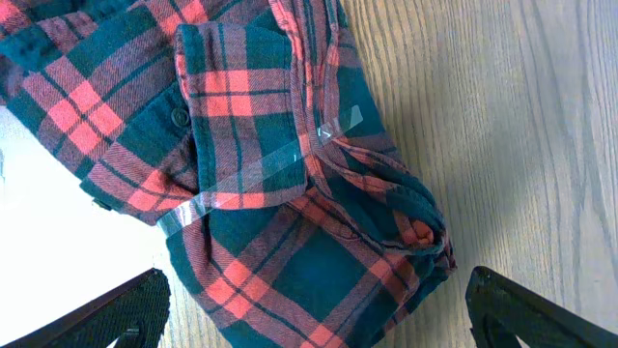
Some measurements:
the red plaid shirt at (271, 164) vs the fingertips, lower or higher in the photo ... higher
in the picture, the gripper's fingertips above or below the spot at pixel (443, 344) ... above
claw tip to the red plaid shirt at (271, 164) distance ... 10.6 cm
